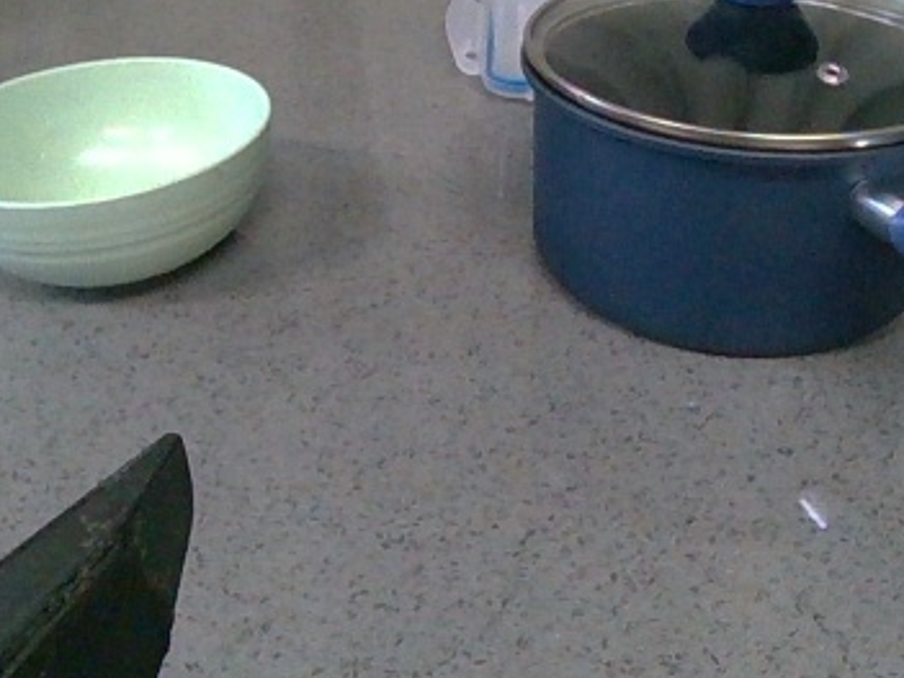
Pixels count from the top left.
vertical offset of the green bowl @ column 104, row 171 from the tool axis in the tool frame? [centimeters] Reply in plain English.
Shift 13.5 cm down.
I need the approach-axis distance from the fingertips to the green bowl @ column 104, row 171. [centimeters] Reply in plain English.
33.3 cm or so.
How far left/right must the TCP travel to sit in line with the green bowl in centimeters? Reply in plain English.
It comes to 19.0 cm to the left.
